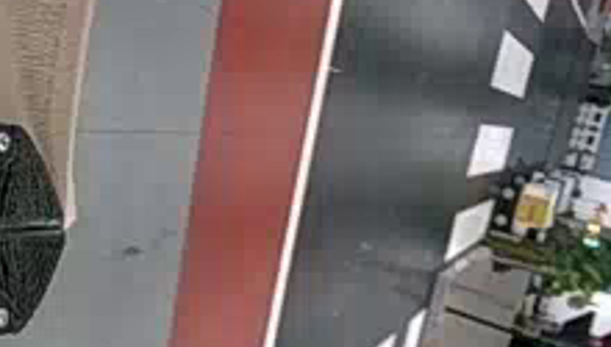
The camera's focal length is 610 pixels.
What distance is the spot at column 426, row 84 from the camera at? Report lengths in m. 4.39 m
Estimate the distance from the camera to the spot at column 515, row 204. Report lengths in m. 8.40 m
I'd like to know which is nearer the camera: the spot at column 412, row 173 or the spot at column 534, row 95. the spot at column 412, row 173
